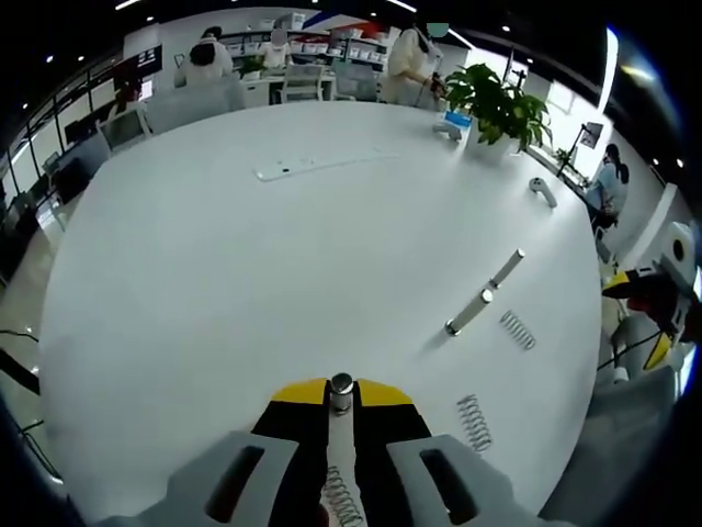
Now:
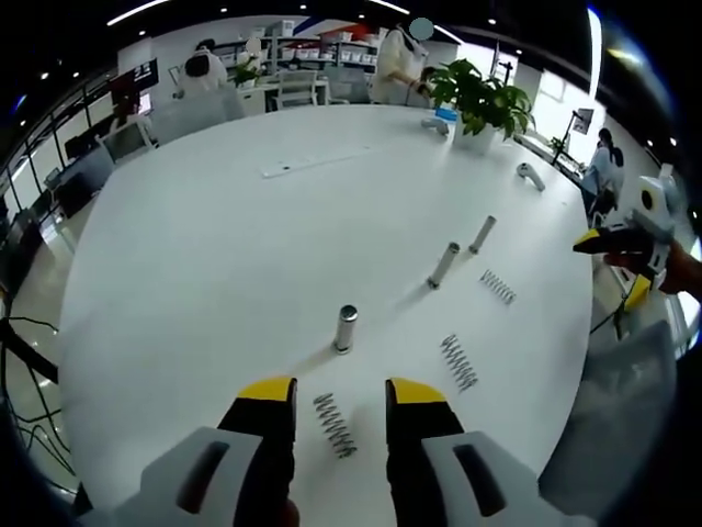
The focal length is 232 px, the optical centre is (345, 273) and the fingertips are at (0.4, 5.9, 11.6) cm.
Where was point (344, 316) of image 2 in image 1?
[338, 388]
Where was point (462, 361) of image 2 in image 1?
[477, 421]
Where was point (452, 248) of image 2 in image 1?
[484, 297]
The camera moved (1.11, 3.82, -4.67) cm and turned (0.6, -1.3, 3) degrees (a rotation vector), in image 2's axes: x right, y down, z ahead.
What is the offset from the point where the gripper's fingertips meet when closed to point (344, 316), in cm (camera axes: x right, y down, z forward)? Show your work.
In image 1: (338, 388)
Lens distortion: too large to triangulate
Depth by eye ≈ 14.6 cm
Right of the camera = (x - centre x) · depth / focal length = (344 - 345) · 14.6 / 232 = -0.1 cm
Down from the camera = (y - centre y) · depth / focal length = (316 - 273) · 14.6 / 232 = 2.7 cm
From the fingertips = (right, down, depth) - fingertips = (-0.1, 2.7, 14.6) - (0.4, 5.9, 11.6) = (-0.5, -3.2, 3.0) cm
Would the fingertips close on that exact spot? no
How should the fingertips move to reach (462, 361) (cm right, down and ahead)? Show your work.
In image 1: (477, 421)
Lens distortion: too large to triangulate
Depth by eye ≈ 18.7 cm
Right of the camera ≈ 11.0 cm
Down from the camera ≈ 8.3 cm
From the fingertips = (right, down, depth) - fingertips = (11.0, 8.3, 18.7) - (0.4, 5.9, 11.6) = (10.6, 2.4, 7.1) cm
Would the fingertips close on that exact spot? no
